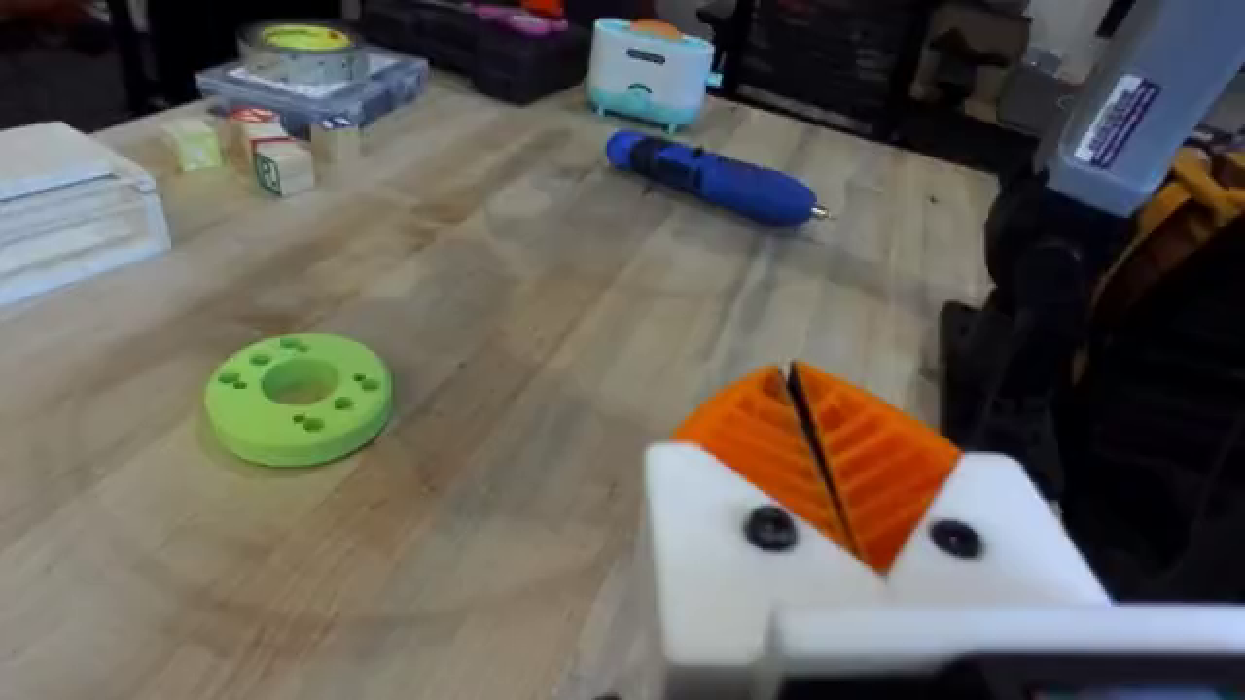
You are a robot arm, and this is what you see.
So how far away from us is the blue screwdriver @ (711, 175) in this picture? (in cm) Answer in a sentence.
The distance between the lens and the blue screwdriver @ (711, 175) is 64.8 centimetres.
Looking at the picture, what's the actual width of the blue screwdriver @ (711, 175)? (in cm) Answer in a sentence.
The blue screwdriver @ (711, 175) is approximately 4.2 centimetres in width.
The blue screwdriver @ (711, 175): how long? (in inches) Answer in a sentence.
The span of the blue screwdriver @ (711, 175) along its longest direction is 8.3 inches.
